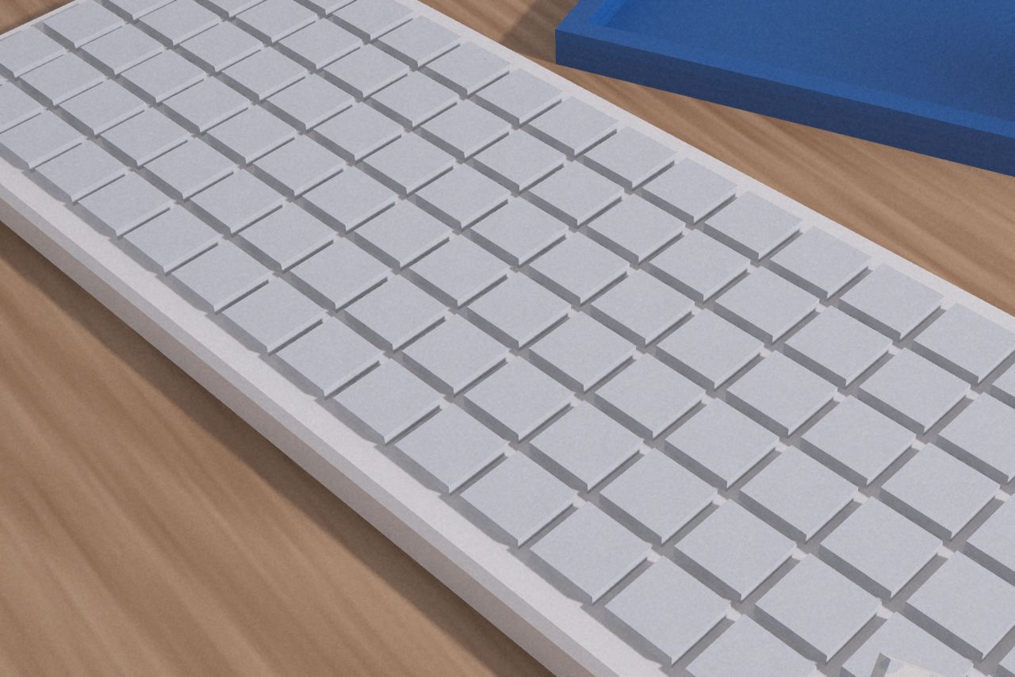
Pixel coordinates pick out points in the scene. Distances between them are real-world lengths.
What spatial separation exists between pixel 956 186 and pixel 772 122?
52mm

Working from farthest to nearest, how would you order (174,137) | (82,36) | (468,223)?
(82,36) > (174,137) > (468,223)

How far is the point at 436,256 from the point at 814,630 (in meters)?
0.126

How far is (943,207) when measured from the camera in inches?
15.04

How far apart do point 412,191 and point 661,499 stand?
0.113 meters

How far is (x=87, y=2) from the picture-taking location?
1.426 feet

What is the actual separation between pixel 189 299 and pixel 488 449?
8.4 cm

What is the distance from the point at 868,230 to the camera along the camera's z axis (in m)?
0.377

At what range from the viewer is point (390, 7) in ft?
1.400

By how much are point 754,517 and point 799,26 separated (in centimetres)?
19.4

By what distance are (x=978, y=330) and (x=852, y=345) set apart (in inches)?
1.07

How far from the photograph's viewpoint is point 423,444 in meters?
0.308

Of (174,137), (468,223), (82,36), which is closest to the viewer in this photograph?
(468,223)

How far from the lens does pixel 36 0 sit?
46.9cm

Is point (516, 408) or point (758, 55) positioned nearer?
point (516, 408)

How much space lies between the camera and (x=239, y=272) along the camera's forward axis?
348 millimetres

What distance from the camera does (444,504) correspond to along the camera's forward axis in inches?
11.83

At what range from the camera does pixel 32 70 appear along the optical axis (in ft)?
1.360

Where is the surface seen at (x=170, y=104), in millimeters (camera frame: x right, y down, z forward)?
(-86, -60, 397)

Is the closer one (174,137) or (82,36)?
(174,137)

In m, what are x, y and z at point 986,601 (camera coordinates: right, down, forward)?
(0.085, 0.047, 0.275)

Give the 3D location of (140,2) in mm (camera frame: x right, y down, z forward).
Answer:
(-103, -94, 434)

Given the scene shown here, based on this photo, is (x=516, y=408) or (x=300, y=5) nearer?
(x=516, y=408)
